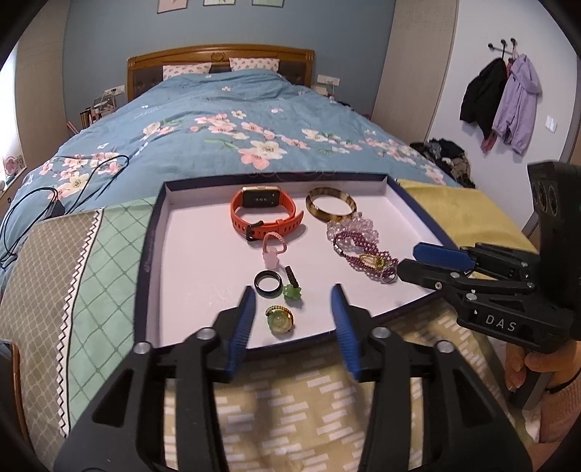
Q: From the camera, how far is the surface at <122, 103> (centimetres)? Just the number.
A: 142.5
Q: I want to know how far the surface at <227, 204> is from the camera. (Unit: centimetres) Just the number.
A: 24.2
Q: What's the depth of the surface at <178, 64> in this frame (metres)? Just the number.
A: 1.353
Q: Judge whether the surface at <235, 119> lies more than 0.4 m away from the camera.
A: Yes
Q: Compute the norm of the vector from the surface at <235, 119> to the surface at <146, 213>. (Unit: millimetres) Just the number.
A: 616
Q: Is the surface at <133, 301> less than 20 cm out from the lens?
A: Yes
